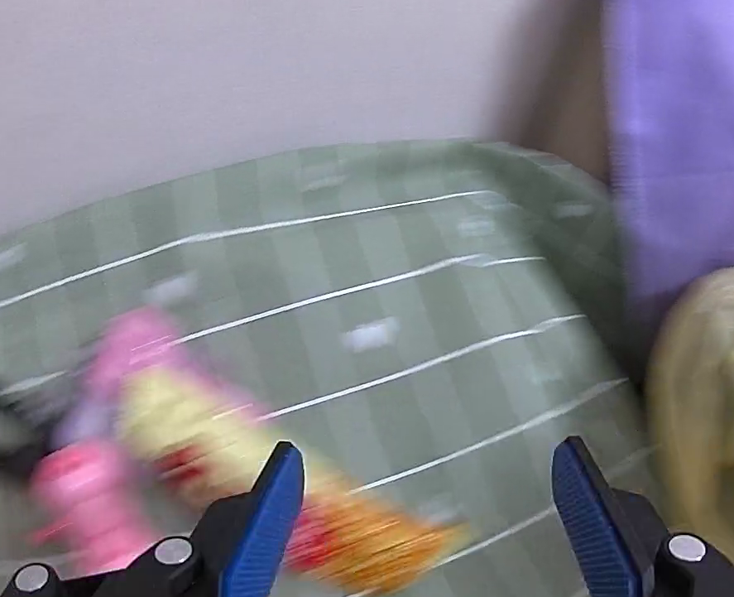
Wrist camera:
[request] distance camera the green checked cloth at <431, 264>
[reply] It's about 11.2 inches away.
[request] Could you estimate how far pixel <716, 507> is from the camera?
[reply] Roughly 7.2 inches from the viewpoint.
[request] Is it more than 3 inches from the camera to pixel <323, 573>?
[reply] Yes
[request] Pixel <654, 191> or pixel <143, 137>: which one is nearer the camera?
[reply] I'd say pixel <143, 137>.
